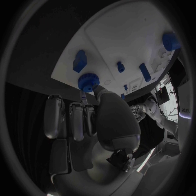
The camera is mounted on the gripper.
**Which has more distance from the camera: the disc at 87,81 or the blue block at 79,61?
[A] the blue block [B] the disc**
B

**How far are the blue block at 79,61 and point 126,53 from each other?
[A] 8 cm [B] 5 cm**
A

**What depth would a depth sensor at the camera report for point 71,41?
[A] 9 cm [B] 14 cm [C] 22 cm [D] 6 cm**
D

